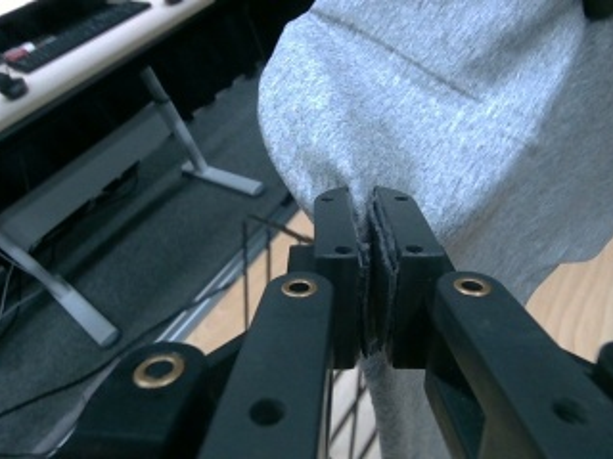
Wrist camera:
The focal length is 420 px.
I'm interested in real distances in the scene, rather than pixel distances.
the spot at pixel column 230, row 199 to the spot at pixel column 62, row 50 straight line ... 78.1 centimetres
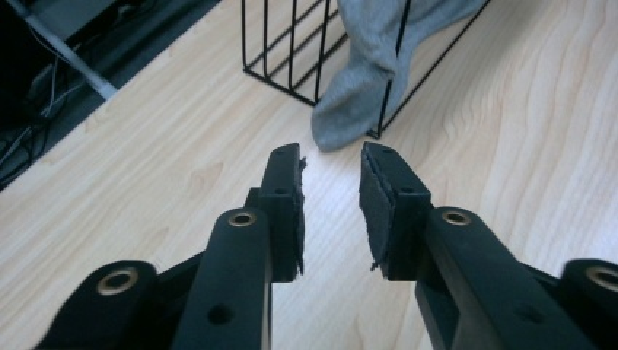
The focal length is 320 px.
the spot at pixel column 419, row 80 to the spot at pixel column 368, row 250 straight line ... 15.1 centimetres
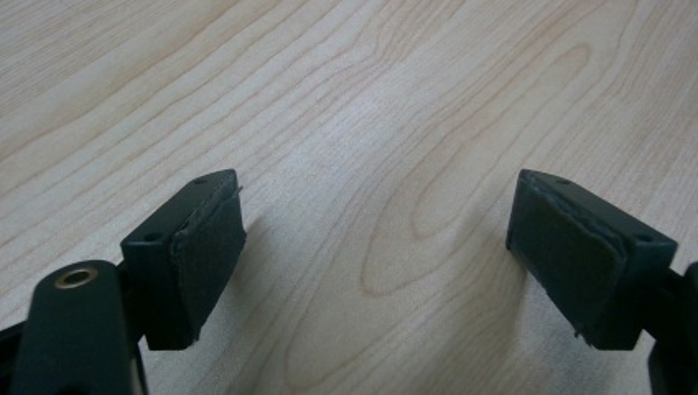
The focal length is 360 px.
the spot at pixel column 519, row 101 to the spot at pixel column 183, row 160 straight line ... 11.5 centimetres
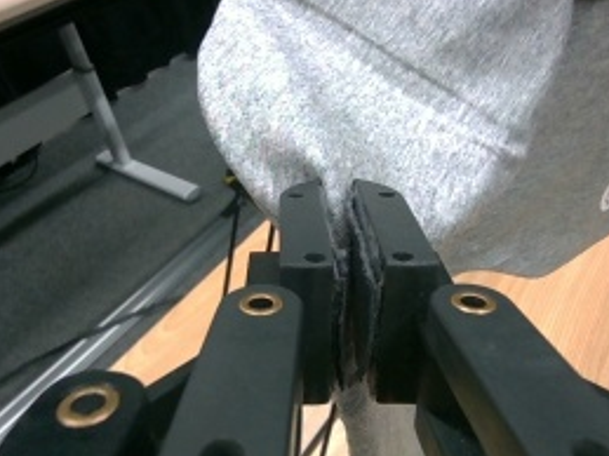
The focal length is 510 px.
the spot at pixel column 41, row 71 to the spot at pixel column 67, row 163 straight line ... 36.7 centimetres
